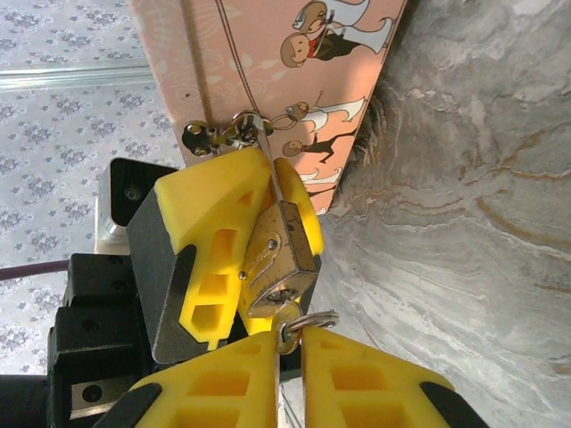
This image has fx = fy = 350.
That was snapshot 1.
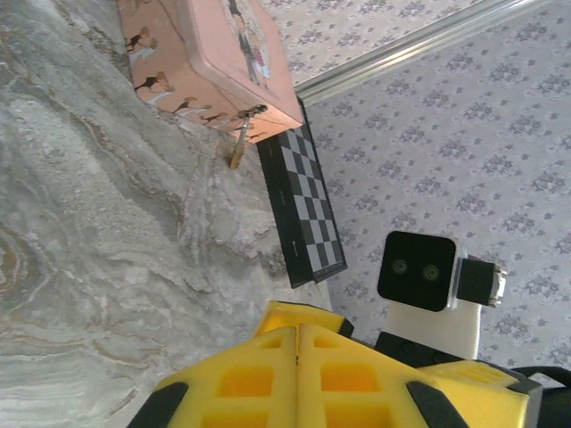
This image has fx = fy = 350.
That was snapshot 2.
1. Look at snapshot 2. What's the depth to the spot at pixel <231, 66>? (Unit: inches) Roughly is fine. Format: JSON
{"answer_in": 14}
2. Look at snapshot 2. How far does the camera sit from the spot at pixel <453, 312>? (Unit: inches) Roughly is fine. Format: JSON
{"answer_in": 7}
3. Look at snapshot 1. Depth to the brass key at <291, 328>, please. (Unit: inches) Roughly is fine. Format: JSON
{"answer_in": 4}
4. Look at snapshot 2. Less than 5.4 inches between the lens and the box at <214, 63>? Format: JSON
{"answer": false}
